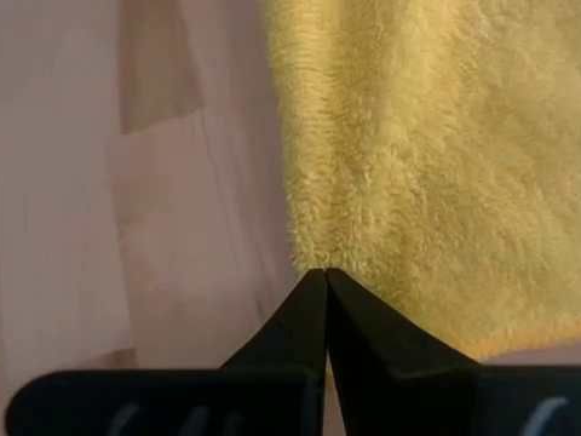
Input: What is the distance between the spot at pixel 19,348 and the spot at pixel 258,343, measured point to point?
A) 44.1 cm B) 4.4 cm C) 9.6 cm D) 20.5 cm
Output: C
Input: What is the distance between the spot at pixel 7,70 and the spot at pixel 153,361, measured point to point?
A) 23.5 cm B) 12.1 cm
Output: B
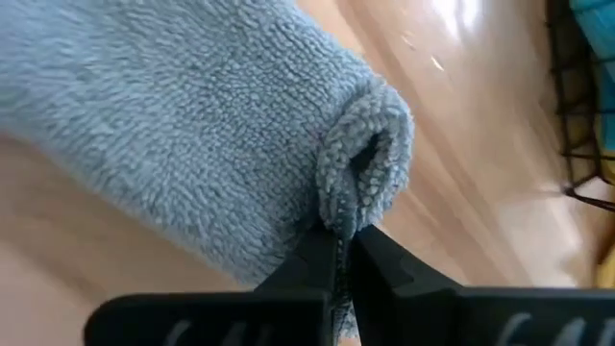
Input: What is the distance between the spot at pixel 315,137 and the spot at pixel 91,124, measured point to point?
A) 6.1 cm B) 11.0 cm
Output: A
Input: What is the distance between the spot at pixel 415,125 and the spot at pixel 205,70, measured point to point?
A) 9.7 cm B) 6.1 cm
Output: A
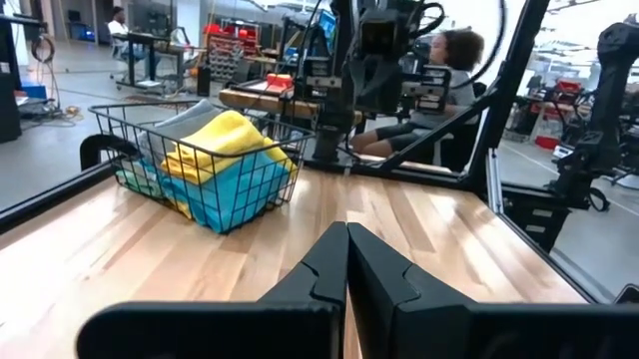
Input: What is the distance between the spot at pixel 59,212 and the spot at pixel 210,71, measured point to point?
A) 339.0 cm B) 499.6 cm C) 230.0 cm
Output: B
Input: What is the distance between the spot at pixel 292,186 and the spot at pixel 323,333, measured point to point?
A) 113.9 cm B) 56.9 cm
Output: B
